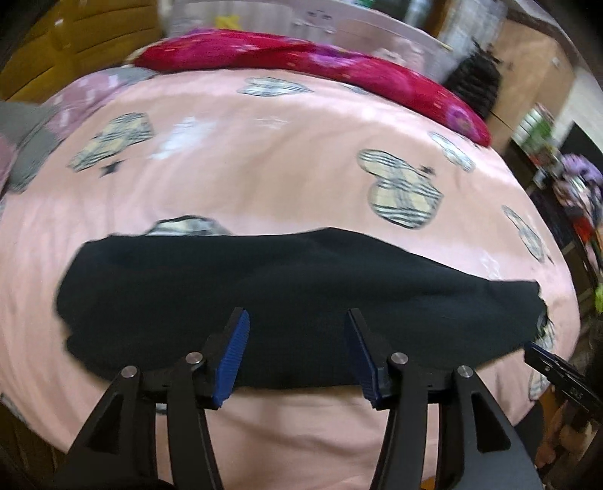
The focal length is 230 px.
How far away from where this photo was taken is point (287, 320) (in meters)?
0.197

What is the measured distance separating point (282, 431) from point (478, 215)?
55.1cm

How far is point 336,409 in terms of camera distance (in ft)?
0.558

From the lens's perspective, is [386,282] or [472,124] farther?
[472,124]

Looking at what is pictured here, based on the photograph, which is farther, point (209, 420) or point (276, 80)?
point (276, 80)

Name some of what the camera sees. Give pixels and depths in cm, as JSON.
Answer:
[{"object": "red floral pillow", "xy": [308, 64], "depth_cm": 62.4}, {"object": "pink bedspread", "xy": [264, 169], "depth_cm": 33.2}]

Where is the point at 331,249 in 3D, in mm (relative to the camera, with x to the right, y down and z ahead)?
(38, -5, 254)

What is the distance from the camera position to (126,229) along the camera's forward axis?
0.225m

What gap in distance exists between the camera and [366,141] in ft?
1.477

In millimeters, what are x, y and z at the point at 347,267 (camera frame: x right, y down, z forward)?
(53, 13, 238)

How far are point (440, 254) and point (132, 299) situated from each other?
0.398m

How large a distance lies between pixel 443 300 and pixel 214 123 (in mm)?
483

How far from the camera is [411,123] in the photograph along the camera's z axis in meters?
0.613

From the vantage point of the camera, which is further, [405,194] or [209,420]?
[405,194]

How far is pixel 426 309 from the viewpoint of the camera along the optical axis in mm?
234

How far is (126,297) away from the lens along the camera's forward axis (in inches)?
6.90

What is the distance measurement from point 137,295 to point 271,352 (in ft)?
0.441

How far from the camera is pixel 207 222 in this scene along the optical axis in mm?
259
